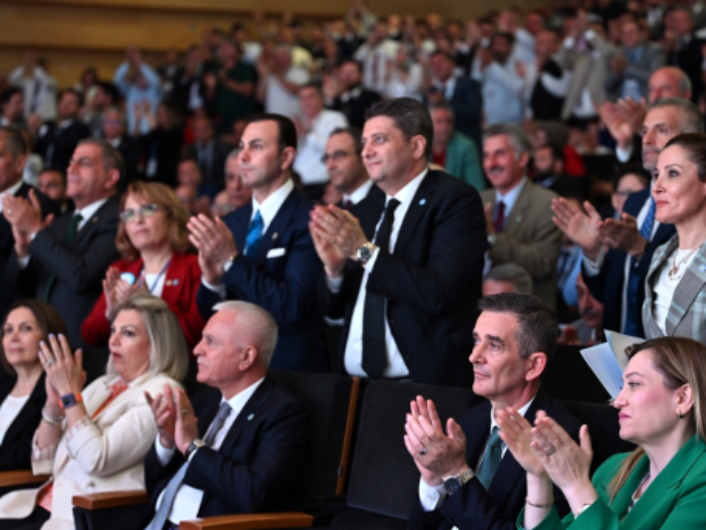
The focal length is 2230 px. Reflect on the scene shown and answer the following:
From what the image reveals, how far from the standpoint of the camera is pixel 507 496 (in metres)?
4.96

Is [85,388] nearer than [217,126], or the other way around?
[85,388]

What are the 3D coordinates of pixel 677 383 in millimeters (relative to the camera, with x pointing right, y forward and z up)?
(642, 4413, -234)

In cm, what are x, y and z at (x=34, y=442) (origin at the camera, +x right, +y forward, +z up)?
(-106, 749, -59)

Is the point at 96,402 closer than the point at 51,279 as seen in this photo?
Yes

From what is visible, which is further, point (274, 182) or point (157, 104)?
point (157, 104)

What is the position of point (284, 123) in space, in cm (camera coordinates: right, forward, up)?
(-24, 784, 50)

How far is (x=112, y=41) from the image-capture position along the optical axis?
25245 millimetres

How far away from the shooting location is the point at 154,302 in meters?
7.35

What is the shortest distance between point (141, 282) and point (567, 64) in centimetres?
1078

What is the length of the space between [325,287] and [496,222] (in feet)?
9.52

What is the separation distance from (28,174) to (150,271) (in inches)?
348

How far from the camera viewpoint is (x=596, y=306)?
8426 mm

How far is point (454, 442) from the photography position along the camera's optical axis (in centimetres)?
484

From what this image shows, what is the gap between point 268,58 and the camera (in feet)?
64.6

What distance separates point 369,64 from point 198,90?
1.66 meters

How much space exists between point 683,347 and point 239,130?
43.0 ft

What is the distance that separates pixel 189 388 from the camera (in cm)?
744

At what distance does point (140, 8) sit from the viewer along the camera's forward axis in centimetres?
2555

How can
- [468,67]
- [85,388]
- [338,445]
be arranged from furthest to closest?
[468,67]
[85,388]
[338,445]

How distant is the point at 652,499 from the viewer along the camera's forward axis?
437cm

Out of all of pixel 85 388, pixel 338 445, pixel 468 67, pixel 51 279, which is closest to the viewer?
pixel 338 445

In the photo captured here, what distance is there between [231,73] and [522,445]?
16713 millimetres
